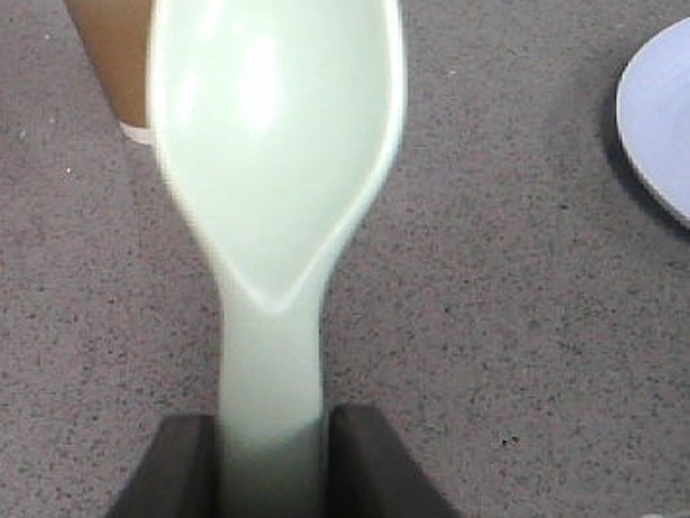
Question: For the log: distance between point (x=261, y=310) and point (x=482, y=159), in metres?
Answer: 0.485

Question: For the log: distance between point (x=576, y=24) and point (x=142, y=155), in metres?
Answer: 0.311

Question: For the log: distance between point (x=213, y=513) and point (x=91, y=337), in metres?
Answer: 0.430

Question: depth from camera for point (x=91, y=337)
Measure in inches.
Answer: 20.4

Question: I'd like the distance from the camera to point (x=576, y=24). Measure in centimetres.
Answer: 66.8

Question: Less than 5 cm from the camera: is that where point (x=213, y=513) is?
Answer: no

